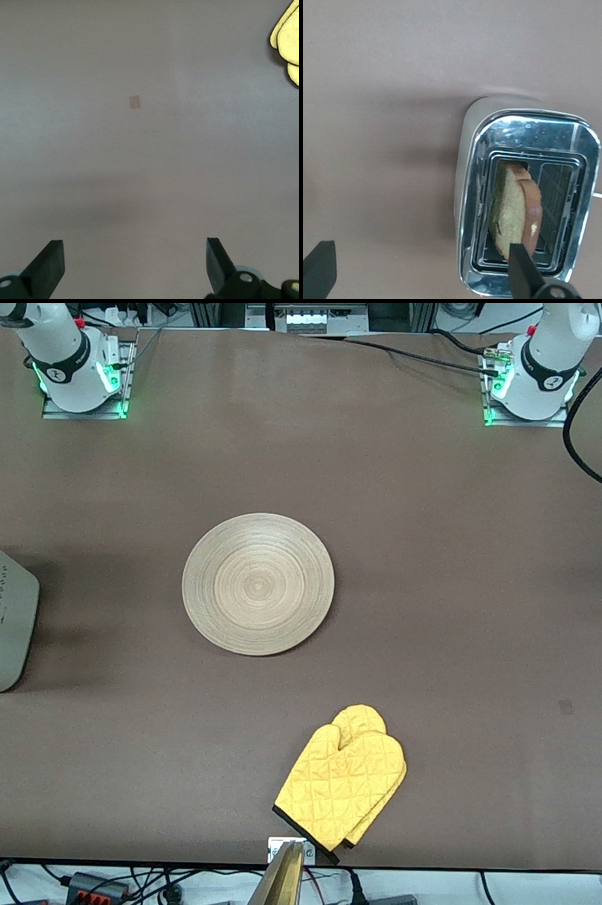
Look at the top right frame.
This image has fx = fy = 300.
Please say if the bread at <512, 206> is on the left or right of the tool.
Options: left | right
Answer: right
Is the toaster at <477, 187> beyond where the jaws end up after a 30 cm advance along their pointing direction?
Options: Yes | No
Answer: No
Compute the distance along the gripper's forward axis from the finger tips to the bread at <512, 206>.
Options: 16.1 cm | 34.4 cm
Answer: 16.1 cm
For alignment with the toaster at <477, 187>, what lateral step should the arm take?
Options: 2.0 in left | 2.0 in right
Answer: 2.0 in right
